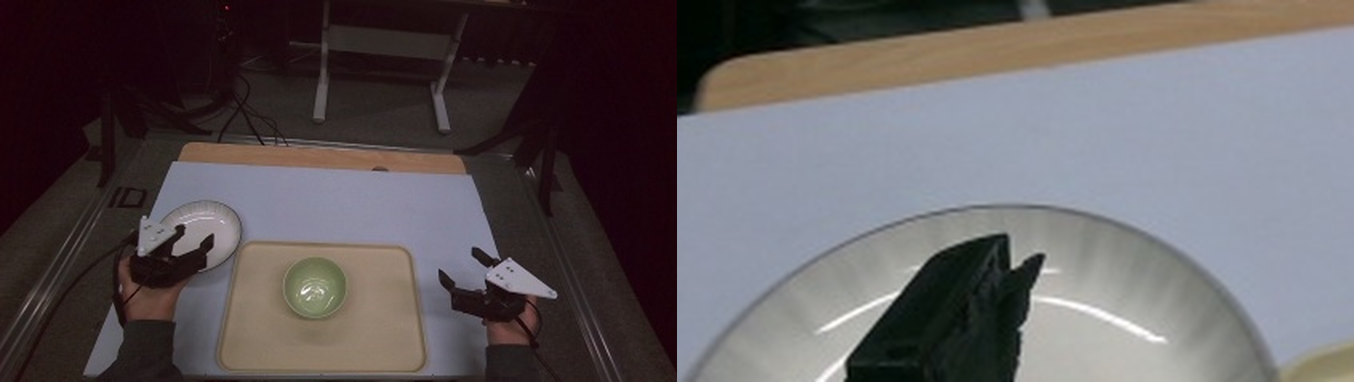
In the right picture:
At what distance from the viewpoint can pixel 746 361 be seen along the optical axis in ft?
0.791

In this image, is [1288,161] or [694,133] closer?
[1288,161]

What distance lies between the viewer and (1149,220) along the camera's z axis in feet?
1.009

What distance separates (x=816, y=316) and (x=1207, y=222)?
16.4 centimetres

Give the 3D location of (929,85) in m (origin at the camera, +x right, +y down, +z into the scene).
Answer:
(-0.046, -0.058, 0.409)

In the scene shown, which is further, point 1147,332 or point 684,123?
point 684,123

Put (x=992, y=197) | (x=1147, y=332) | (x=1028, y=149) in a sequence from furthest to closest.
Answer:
(x=1028, y=149) > (x=992, y=197) > (x=1147, y=332)

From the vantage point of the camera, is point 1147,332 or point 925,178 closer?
point 1147,332

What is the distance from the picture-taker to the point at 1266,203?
0.308 m

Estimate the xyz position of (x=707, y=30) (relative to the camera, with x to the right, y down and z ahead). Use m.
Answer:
(-0.534, -0.278, 1.382)

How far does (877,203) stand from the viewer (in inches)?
13.16

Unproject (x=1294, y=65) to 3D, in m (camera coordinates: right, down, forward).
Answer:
(0.163, -0.074, 0.397)

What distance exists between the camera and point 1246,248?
0.287 metres

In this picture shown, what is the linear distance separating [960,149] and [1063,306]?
12.7cm

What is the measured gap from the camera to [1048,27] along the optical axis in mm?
485

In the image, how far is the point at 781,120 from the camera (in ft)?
1.288

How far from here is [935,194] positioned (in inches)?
13.17

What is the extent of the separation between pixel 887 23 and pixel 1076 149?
1509 millimetres

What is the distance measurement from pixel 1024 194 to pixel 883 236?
0.259ft

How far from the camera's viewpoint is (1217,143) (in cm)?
34.6

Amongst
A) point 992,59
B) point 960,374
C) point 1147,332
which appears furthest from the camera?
point 992,59

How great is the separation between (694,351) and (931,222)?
0.100m

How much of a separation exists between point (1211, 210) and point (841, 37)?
1.549 m
